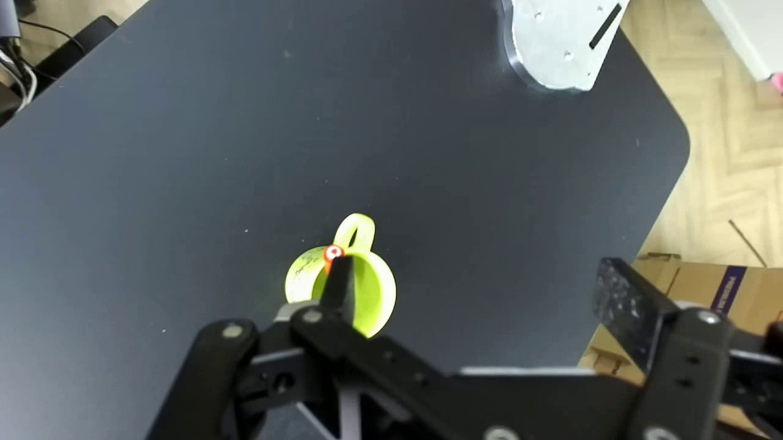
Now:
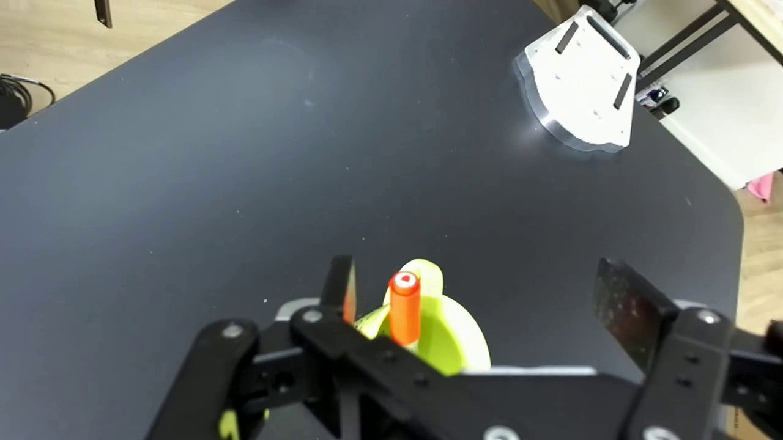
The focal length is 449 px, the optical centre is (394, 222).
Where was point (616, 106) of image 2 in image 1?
[592, 45]
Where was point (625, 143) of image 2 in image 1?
[589, 86]
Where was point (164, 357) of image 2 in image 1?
[175, 270]
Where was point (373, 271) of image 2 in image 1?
[332, 207]
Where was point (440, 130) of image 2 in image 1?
[407, 76]
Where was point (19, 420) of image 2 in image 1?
[85, 307]
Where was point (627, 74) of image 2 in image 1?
[617, 5]
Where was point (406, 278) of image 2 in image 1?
[334, 251]
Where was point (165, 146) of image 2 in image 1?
[163, 102]
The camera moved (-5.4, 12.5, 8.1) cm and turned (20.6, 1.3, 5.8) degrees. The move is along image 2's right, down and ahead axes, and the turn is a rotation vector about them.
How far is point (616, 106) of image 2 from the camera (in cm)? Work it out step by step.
Match in image 1: (592, 45)
Lens distortion: small
Corrected for the turn = (592, 45) rotated by (-20.6, -1.3, -5.8) degrees = (556, 199)
Parallax in y = 199 - 106 = 93 px
Pixels from centre = 199 - 222 = -23 px
Depth = (focal length · move down - pixels from centre · move ahead) / parallax = (449 · 12.5 - (-23) · 8.1) / 93 = (5612.5 - (-186.3)) / 93 = 5798.8 / 93 = 62.4 cm
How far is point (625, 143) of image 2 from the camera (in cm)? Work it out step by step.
Match in image 1: (589, 86)
Lens distortion: small
Corrected for the turn = (589, 86) rotated by (-20.6, -1.3, -5.8) degrees = (562, 234)
Parallax in y = 234 - 143 = 91 px
Pixels from centre = 234 - 222 = 12 px
Depth = (focal length · move down - pixels from centre · move ahead) / parallax = (449 · 12.5 - 12 · 8.1) / 91 = (5612.5 - 97.2) / 91 = 5515.3 / 91 = 60.6 cm
